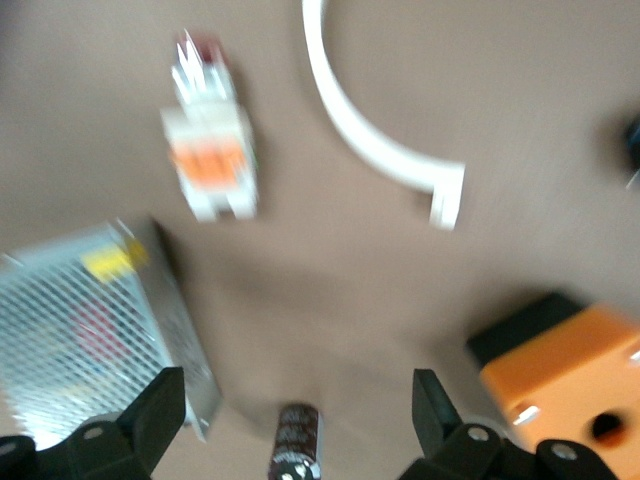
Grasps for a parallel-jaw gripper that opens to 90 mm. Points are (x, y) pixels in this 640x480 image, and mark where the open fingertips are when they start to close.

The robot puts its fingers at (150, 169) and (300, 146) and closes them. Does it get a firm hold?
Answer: Yes

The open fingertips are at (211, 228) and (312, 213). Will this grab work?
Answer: No

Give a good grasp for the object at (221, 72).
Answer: [[166, 142], [274, 125]]

